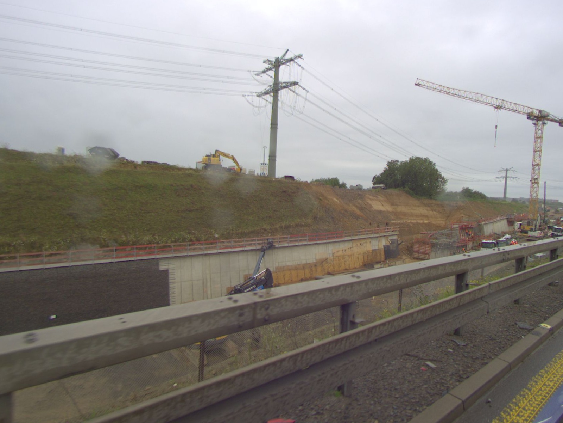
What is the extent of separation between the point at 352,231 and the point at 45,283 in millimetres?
44415

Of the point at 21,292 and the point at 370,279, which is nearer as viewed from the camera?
the point at 21,292

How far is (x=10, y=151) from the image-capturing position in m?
47.7

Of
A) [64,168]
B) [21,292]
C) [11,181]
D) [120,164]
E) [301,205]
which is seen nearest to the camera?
[21,292]

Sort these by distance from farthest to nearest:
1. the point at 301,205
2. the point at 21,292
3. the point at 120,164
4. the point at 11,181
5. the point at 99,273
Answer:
the point at 301,205 → the point at 120,164 → the point at 11,181 → the point at 99,273 → the point at 21,292

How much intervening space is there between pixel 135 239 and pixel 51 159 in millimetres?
20373

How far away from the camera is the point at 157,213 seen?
4504 cm

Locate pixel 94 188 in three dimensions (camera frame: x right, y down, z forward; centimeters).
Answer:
(-2319, -278, 4443)

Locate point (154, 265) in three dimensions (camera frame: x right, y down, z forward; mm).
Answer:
(-13335, 5505, 37408)

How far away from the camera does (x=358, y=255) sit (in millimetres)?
57670

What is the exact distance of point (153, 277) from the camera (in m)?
37.3

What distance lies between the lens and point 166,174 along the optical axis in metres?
53.4

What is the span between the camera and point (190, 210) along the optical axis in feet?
158

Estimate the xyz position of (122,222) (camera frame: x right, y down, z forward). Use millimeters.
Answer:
(-18409, 1220, 41407)

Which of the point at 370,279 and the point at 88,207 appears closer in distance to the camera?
the point at 88,207

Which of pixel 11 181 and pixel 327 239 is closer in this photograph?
pixel 11 181

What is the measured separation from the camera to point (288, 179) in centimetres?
7384

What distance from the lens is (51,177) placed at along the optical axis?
43626mm

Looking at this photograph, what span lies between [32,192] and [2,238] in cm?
782

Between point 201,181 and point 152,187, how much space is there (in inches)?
340

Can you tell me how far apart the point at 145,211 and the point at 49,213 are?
9.81 meters

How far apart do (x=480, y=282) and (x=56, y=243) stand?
37.7 m

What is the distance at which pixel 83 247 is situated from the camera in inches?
1461
